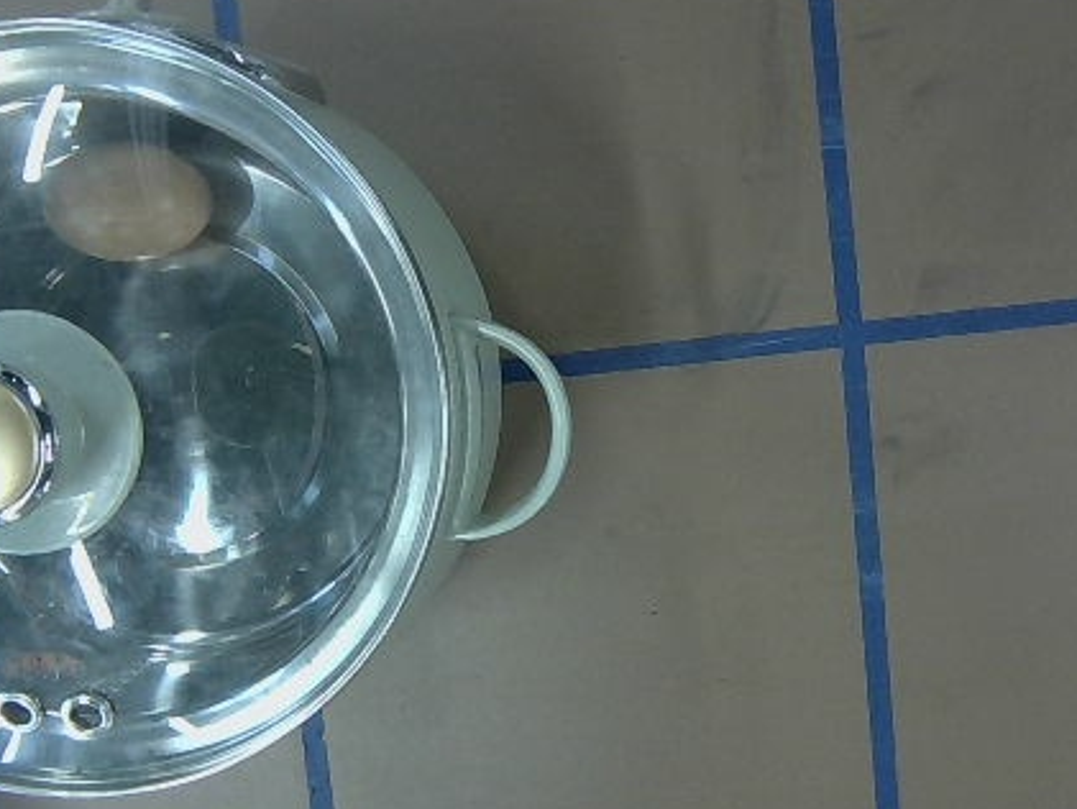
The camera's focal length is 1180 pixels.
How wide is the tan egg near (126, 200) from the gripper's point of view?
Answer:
4.1 cm
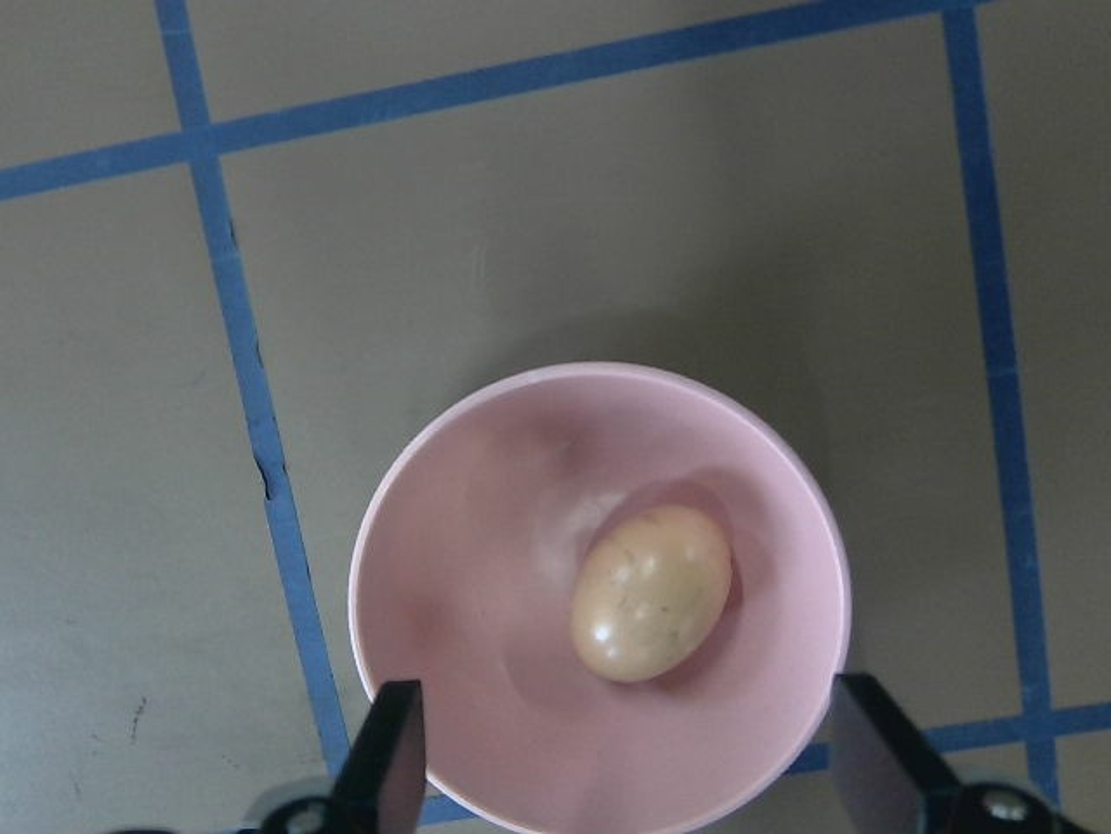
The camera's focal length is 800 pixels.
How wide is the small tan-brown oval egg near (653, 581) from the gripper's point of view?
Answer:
5.8 cm
